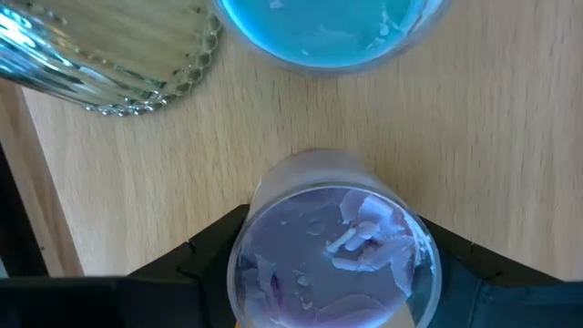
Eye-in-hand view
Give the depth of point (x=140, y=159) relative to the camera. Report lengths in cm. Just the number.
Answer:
10.7
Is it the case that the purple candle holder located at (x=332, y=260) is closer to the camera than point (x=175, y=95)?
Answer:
yep
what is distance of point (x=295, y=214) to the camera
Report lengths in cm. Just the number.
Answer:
7.1
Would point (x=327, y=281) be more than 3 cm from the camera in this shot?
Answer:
yep
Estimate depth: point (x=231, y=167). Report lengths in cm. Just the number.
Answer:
10.7
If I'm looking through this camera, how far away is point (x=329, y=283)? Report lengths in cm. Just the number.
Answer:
7.8
